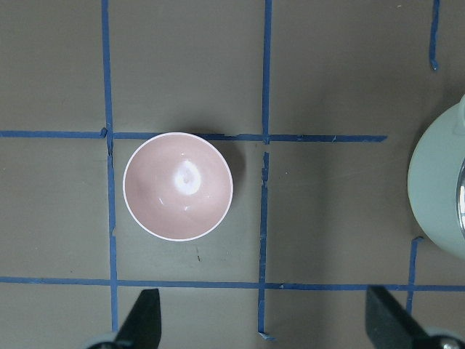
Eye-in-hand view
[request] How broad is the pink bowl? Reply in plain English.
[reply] To fit around the pink bowl, the fingers should spread 6.0 inches.
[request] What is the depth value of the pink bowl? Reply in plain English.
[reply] Measured from the camera, the pink bowl is 20.4 inches away.
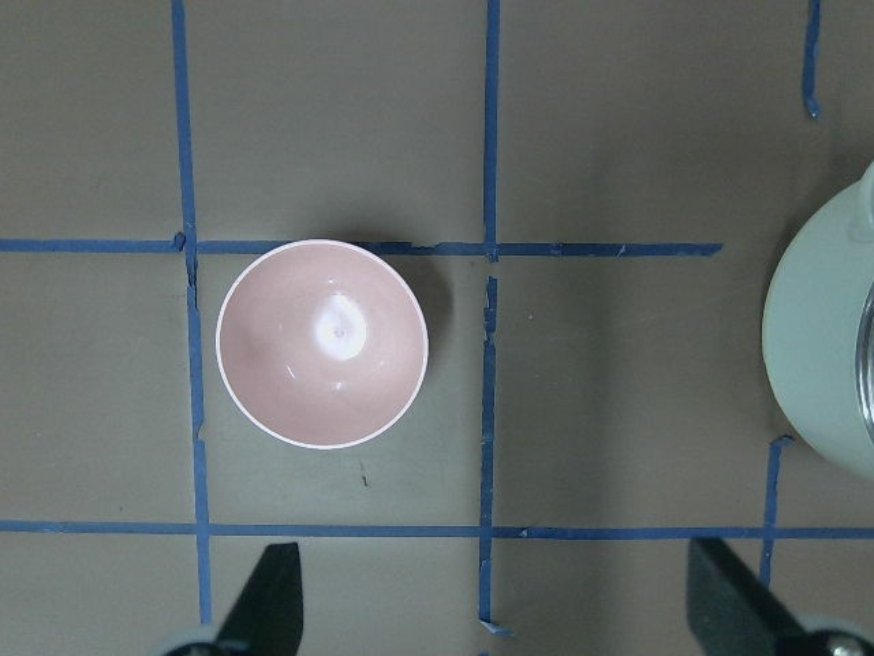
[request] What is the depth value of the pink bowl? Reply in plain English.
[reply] Measured from the camera, the pink bowl is 20.0 inches away.
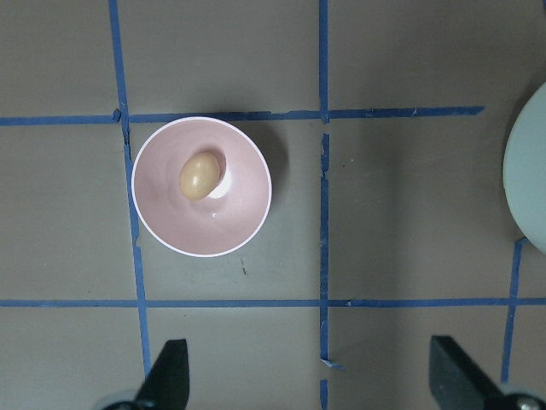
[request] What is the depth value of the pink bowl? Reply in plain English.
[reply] Measured from the camera, the pink bowl is 18.6 inches away.
